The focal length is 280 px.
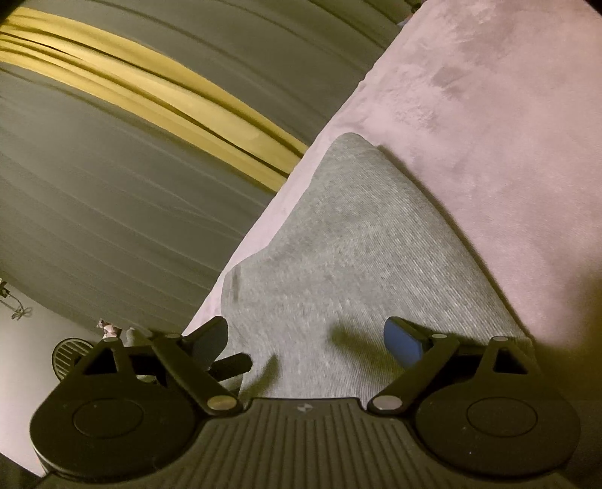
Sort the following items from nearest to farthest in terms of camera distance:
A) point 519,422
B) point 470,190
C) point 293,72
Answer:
1. point 519,422
2. point 470,190
3. point 293,72

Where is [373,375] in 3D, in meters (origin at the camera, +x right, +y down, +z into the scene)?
(0.034, 0.057, 0.130)

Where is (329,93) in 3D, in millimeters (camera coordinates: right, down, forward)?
(98, -701, 1025)

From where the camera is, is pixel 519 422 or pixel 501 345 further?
pixel 501 345

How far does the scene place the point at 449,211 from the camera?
15.1 cm

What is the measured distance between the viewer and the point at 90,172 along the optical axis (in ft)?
3.385

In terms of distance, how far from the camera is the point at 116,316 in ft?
5.314

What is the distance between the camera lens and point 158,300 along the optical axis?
1557mm

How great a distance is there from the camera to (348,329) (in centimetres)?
15.9

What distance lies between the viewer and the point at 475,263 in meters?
0.119

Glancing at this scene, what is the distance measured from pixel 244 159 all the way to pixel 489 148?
3.665ft

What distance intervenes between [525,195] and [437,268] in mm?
65

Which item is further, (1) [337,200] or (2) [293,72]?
(2) [293,72]

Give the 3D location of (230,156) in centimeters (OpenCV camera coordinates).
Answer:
(-32.6, -44.5, 111.5)

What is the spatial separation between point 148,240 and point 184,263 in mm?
237

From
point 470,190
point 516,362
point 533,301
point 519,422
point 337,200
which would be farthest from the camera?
point 337,200

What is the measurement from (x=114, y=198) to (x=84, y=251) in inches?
18.51

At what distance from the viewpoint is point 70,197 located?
107.9 centimetres

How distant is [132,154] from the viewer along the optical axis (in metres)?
1.040

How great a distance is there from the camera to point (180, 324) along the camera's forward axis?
5.569 feet

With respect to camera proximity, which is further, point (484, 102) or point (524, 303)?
point (484, 102)

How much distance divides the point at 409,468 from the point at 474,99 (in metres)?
0.232

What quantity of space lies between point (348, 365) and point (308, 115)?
114.5 cm
